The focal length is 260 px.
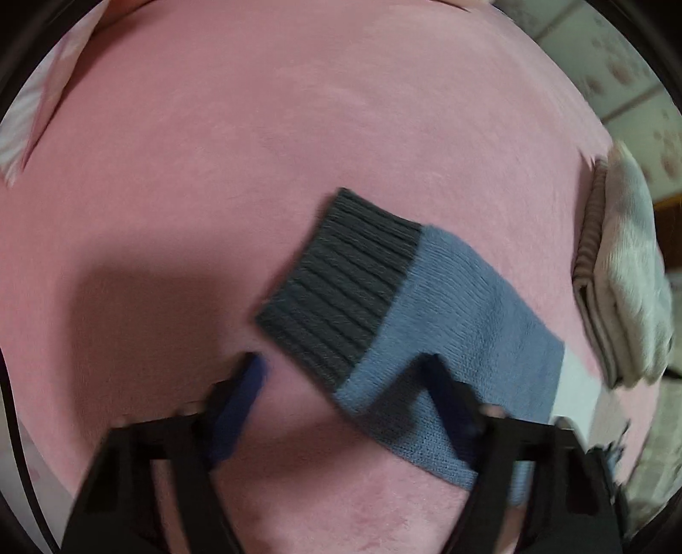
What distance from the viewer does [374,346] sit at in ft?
0.35

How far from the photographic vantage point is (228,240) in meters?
0.11

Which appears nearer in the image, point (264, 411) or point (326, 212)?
point (264, 411)

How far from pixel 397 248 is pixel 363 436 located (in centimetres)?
8.8

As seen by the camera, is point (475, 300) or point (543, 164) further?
point (543, 164)

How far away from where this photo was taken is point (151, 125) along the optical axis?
0.10 m

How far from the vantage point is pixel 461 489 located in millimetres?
108

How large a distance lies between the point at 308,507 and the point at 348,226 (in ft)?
0.44

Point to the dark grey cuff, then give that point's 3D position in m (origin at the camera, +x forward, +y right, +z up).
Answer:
(342, 277), at (0.109, 0.000, 0.000)

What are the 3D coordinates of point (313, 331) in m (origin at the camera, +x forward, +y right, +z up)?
(0.103, -0.011, -0.022)

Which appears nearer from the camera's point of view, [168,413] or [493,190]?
[168,413]

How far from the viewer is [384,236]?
118mm

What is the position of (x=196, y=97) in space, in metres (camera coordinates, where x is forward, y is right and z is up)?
(0.114, -0.086, 0.109)

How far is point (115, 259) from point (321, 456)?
0.13 m

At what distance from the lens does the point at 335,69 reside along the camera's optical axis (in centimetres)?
14.7

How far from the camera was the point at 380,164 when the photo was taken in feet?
0.45

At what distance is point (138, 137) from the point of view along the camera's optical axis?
10.0 centimetres

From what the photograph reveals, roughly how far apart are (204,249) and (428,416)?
12.6 centimetres
